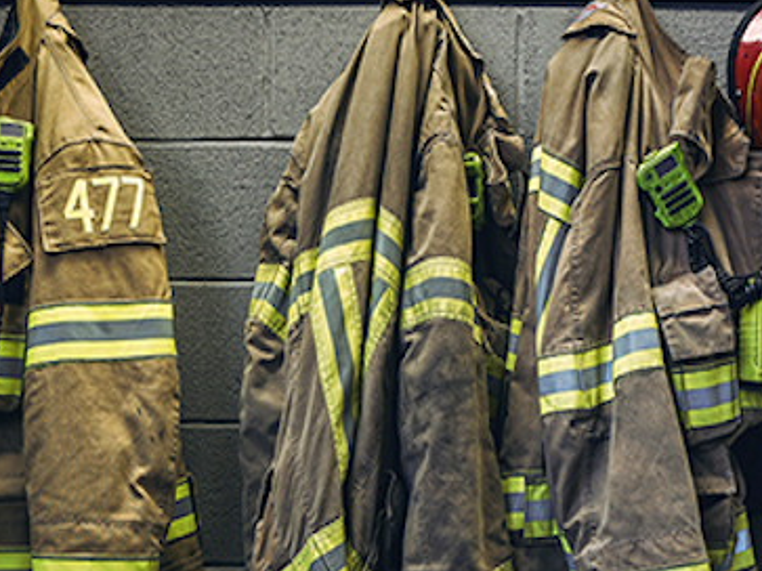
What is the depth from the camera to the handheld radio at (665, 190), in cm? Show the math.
Edges: (651, 151), (687, 227)
Physical size across the view: about 13.0 cm
Size in pixels = sqrt((687 - 651)^2 + (227 - 151)^2) = 84 px
Focal length: about 760 px
Distance = focal length * physical size / size in pixels = 760 * 13.0 / 84 = 117.6 cm
